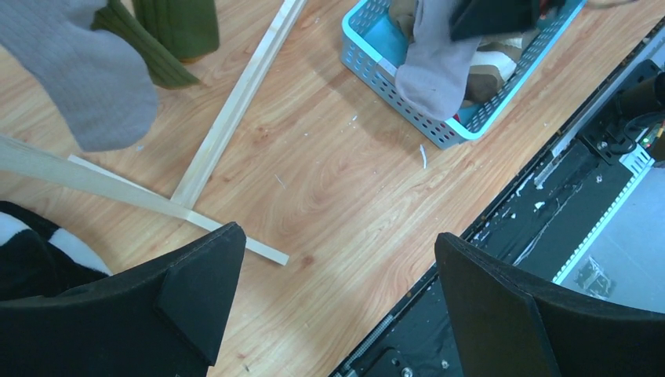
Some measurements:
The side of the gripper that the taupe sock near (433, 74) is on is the right.
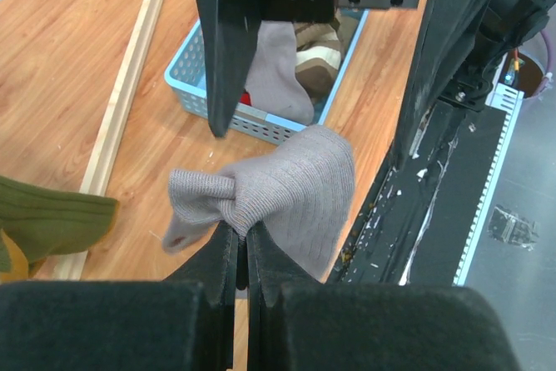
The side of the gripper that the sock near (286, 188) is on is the right.
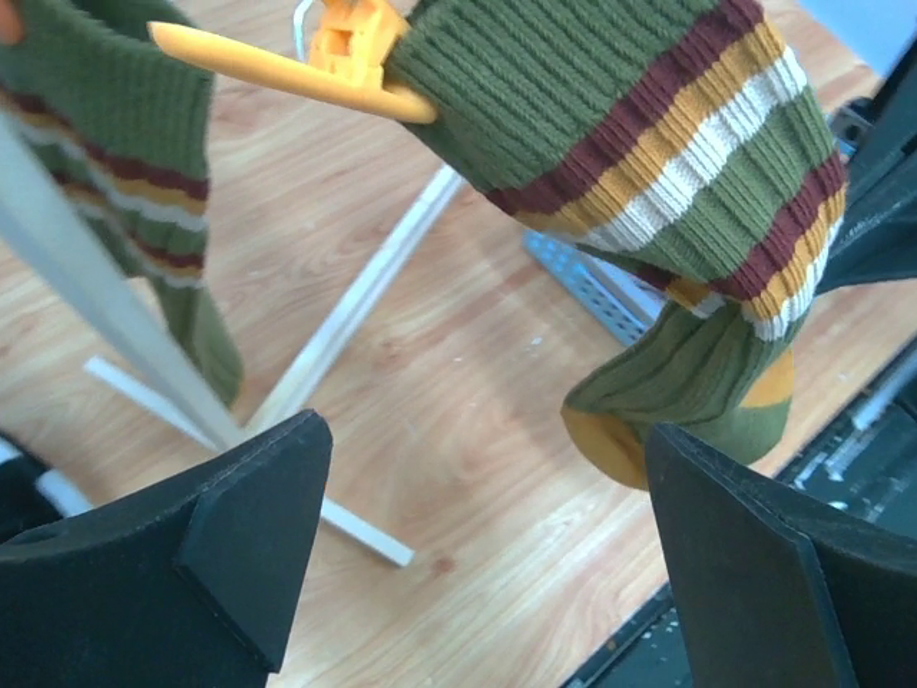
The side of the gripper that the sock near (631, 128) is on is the right.
